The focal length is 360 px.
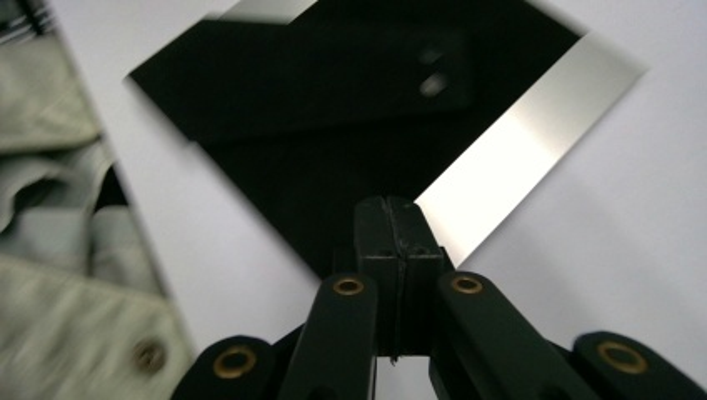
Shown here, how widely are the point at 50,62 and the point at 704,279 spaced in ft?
1.248

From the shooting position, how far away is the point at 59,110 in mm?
232

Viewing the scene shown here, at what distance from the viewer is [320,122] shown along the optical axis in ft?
0.512

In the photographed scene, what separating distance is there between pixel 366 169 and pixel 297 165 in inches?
1.14

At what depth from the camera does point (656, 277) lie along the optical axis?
0.134 meters

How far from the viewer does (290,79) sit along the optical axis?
0.165m

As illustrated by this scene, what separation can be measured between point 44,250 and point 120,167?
2.61 inches

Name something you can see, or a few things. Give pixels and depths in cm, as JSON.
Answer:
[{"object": "silver strip", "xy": [532, 117], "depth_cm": 15.4}, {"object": "pale sleeve", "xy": [59, 232], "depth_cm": 18.3}, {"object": "plate", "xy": [532, 145], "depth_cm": 15.0}]

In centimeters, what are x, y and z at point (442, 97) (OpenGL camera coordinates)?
(3.9, 4.4, -15.7)

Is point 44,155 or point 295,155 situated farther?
point 44,155

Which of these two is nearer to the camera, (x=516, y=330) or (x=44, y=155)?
(x=516, y=330)

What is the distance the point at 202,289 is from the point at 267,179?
0.051m

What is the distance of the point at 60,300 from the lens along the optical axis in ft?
0.550

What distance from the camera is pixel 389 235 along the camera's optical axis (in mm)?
82

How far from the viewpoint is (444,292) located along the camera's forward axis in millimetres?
67

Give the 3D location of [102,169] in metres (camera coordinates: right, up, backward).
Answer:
(-0.146, 0.018, -0.210)

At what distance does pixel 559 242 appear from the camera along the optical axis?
0.139m

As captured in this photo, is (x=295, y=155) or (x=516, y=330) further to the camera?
(x=295, y=155)
